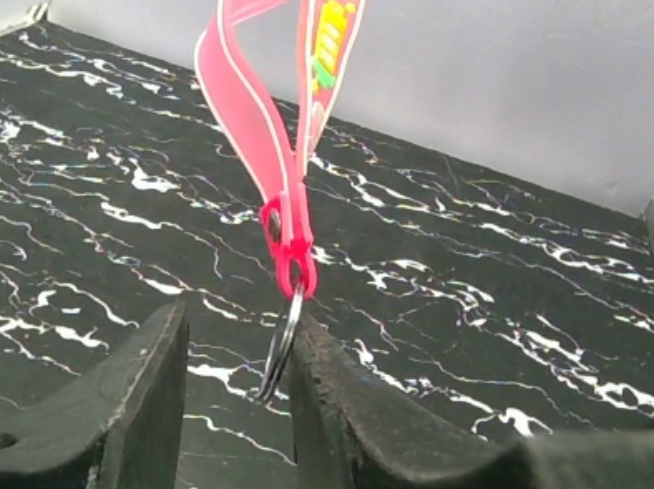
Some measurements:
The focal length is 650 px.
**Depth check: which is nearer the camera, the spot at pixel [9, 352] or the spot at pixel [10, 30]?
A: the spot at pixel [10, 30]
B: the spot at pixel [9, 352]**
B

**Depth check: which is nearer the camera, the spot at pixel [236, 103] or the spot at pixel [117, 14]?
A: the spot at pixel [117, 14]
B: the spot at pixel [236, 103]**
B

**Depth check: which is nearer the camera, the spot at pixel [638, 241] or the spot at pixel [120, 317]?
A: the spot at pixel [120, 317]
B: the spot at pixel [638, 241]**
A

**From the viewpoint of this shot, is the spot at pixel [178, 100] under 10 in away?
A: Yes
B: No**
B

